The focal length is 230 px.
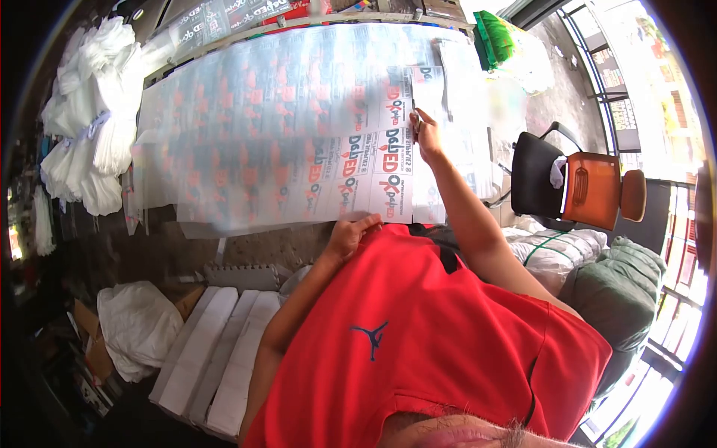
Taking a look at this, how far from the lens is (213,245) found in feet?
4.465

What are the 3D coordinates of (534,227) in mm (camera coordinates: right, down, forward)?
(1295, 59, 1354)

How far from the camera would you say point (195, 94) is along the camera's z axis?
0.527 metres

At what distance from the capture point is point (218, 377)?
2.374ft

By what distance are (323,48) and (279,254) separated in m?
1.217

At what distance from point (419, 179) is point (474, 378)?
0.565 metres

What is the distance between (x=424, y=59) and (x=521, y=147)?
0.894m

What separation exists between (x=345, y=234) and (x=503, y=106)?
149.1 cm

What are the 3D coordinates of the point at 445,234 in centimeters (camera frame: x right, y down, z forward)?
(21.1, 3.8, 54.2)

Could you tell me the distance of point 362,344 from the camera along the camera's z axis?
0.735 ft

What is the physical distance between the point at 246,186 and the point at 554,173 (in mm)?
1601

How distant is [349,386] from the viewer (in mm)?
177

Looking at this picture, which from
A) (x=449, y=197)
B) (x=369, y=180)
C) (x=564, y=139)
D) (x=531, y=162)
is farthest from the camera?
(x=564, y=139)

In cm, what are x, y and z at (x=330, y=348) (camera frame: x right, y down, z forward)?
(-3.2, 14.5, 22.8)

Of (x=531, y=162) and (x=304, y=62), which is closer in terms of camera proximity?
(x=304, y=62)

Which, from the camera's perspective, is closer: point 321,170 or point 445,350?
point 445,350

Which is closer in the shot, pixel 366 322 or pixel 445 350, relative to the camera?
pixel 445 350

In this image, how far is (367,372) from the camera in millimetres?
187

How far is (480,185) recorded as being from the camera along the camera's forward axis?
64.1cm

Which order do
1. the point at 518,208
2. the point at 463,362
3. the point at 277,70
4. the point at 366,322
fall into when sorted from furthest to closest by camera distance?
the point at 518,208 → the point at 277,70 → the point at 366,322 → the point at 463,362

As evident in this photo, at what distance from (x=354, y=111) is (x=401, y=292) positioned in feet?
1.592

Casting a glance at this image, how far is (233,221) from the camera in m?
0.584

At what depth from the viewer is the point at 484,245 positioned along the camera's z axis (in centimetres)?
34.9
